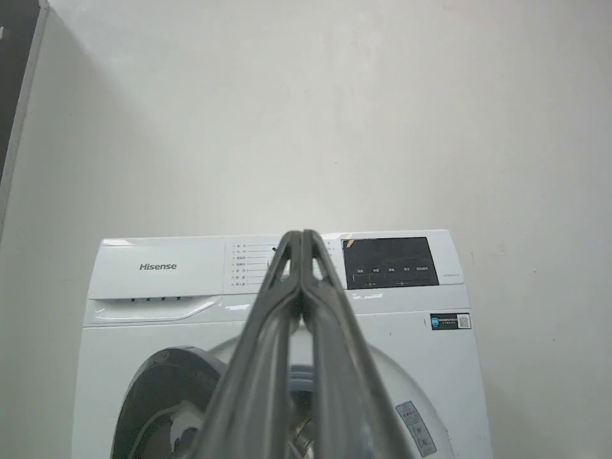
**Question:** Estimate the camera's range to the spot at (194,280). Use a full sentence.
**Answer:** The distance from the camera to the spot at (194,280) is 48.9 cm.

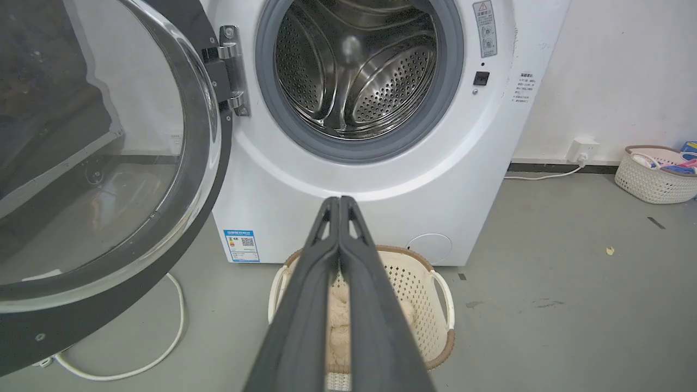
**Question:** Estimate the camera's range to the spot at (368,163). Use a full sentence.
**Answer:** The distance from the camera to the spot at (368,163) is 53.7 cm.

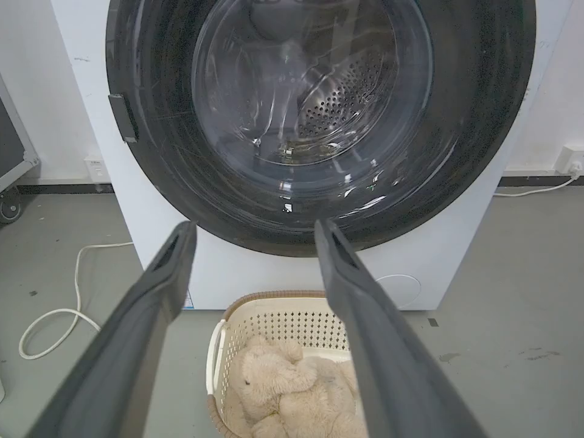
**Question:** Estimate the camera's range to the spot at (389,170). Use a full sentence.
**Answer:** The distance from the camera to the spot at (389,170) is 44.4 cm.

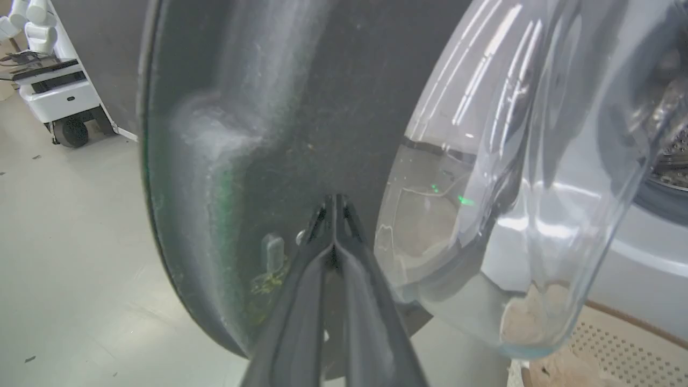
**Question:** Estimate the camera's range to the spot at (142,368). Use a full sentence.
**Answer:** The distance from the camera to the spot at (142,368) is 54.6 cm.

